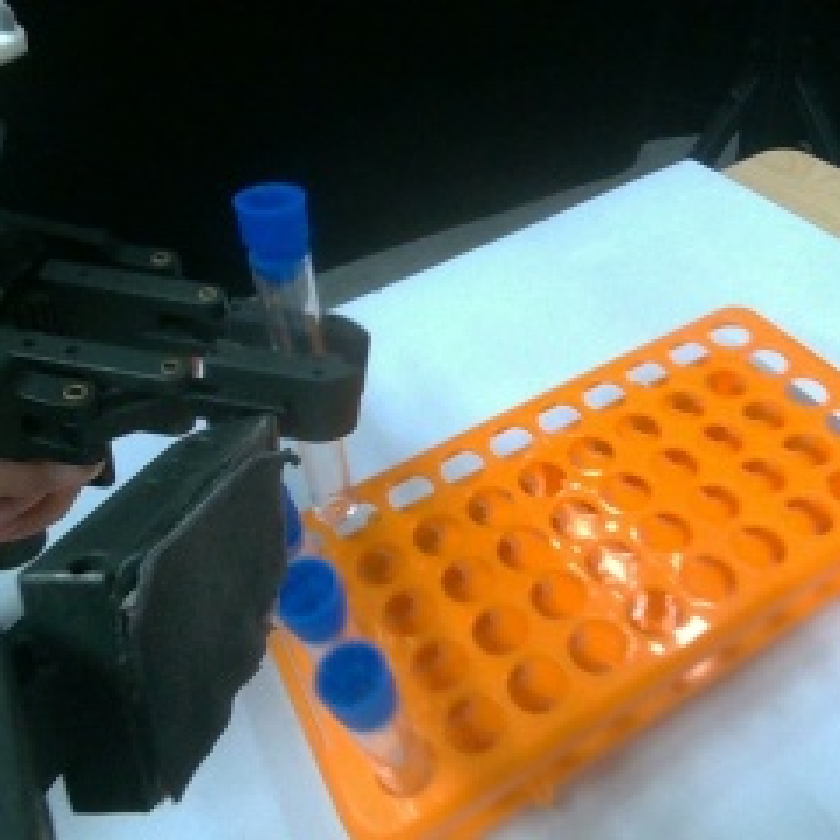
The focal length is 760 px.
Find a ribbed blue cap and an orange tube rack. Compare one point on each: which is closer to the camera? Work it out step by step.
Ribbed blue cap: at (313, 596), depth ≈ 17.3 cm
Orange tube rack: at (610, 537), depth ≈ 26.7 cm
Compare the depths: 17.3 < 26.7
Closer to the camera: ribbed blue cap
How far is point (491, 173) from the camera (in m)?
1.312
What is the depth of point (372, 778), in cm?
21.7
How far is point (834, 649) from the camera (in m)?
0.280
